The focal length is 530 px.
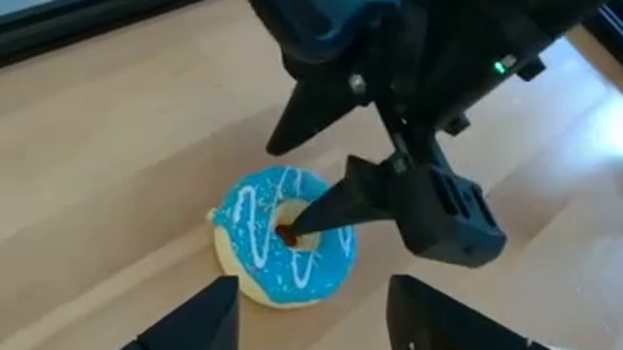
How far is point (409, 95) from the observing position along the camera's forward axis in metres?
0.240

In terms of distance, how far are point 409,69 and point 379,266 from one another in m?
0.157

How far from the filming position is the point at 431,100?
24.2 cm

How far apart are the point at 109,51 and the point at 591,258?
391 mm

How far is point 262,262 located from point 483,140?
245mm

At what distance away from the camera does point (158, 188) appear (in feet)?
1.014

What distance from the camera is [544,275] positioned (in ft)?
1.307

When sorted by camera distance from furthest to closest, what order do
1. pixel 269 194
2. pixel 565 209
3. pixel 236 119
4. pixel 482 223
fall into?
pixel 565 209, pixel 236 119, pixel 269 194, pixel 482 223

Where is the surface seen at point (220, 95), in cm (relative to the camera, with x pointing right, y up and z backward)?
(-6.3, 5.4, -36.1)

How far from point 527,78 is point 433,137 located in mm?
49

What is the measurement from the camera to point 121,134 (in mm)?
317

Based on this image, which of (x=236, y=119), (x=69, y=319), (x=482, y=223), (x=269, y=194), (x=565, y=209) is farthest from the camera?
(x=565, y=209)

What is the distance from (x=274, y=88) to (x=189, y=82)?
0.203 ft

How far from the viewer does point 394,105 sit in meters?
0.247

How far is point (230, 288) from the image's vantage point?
95 mm

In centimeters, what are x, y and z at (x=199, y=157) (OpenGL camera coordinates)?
(-7.2, 1.1, -33.1)

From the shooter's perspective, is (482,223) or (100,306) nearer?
(482,223)

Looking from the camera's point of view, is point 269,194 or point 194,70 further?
point 194,70

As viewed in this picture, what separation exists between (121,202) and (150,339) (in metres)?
0.241

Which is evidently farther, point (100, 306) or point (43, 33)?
point (43, 33)

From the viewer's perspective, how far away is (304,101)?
30.7cm

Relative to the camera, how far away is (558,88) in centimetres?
52.4

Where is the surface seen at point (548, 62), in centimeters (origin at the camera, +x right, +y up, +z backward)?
(23.0, 10.8, -53.9)
